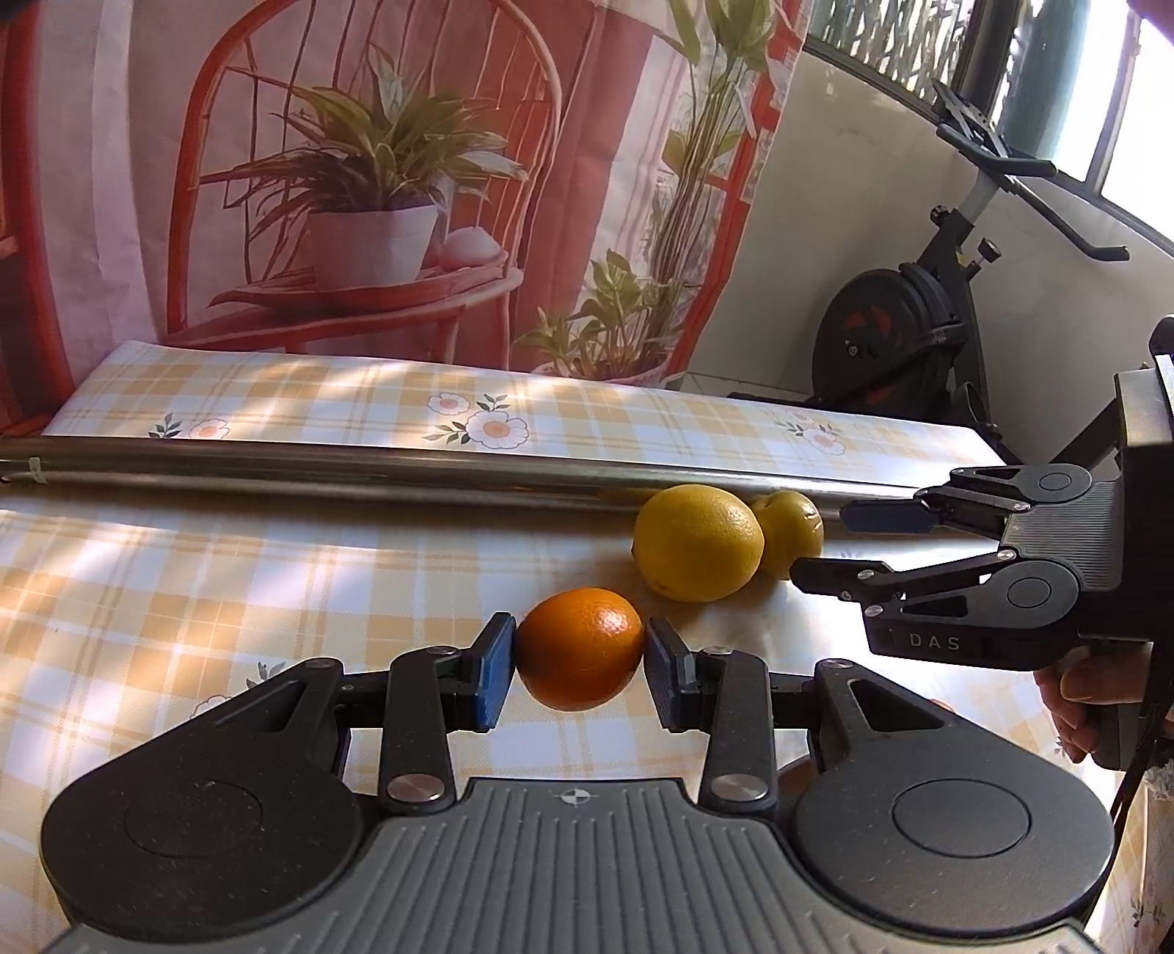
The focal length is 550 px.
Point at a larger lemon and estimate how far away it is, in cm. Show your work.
Location: (695, 541)
Endpoints: (691, 601), (705, 485)
Size in pixels = √((705 − 691)² + (601 − 485)²) = 117 px
True size ≈ 5.2 cm
Distance = focal length × true size / size in pixels = 550 × 5.2 / 117 = 24.4 cm
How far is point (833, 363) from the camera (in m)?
1.299
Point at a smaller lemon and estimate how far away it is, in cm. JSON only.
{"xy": [789, 518], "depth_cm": 26.5}
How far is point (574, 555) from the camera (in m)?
0.269
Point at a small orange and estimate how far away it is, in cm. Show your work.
Location: (580, 643)
Endpoints: (578, 589), (578, 709)
Size in pixels = 709 − 589 = 120 px
True size ≈ 3.1 cm
Distance = focal length × true size / size in pixels = 550 × 3.1 / 120 = 14.2 cm
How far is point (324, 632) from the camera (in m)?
0.205
